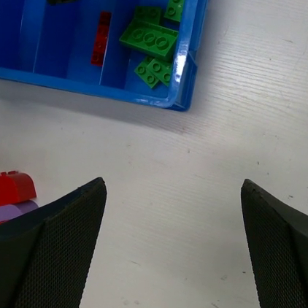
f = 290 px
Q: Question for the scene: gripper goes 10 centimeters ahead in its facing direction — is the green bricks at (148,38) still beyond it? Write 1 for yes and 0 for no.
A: 1
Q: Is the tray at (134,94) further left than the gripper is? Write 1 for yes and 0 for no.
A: 1
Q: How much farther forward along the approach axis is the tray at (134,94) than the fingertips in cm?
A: 12.9
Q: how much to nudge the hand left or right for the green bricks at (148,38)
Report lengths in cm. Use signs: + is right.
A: -3.5
